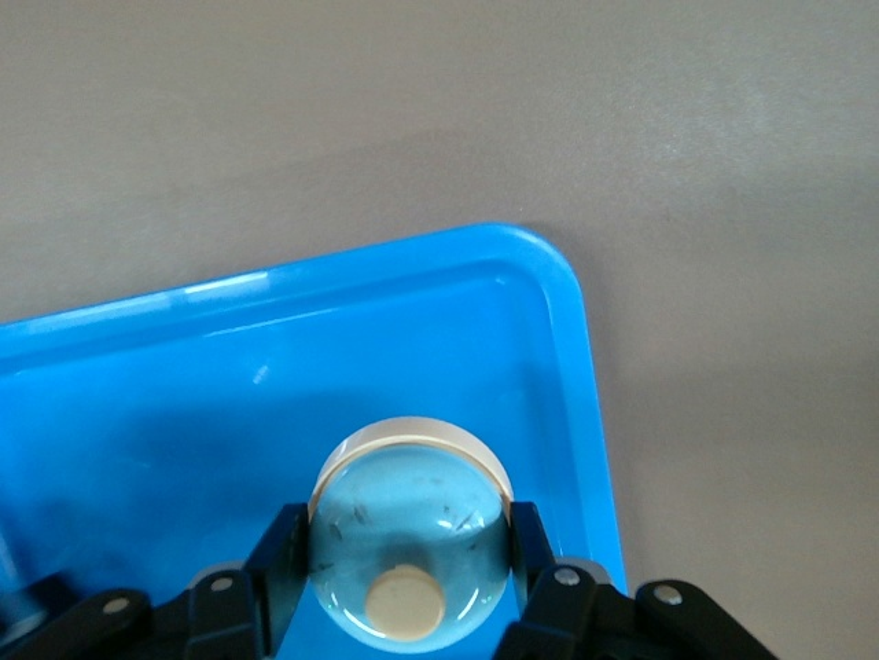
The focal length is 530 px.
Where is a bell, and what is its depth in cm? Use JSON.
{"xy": [408, 528], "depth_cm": 12.9}
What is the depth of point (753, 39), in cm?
21.5
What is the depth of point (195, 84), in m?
0.231
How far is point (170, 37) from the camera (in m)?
0.228
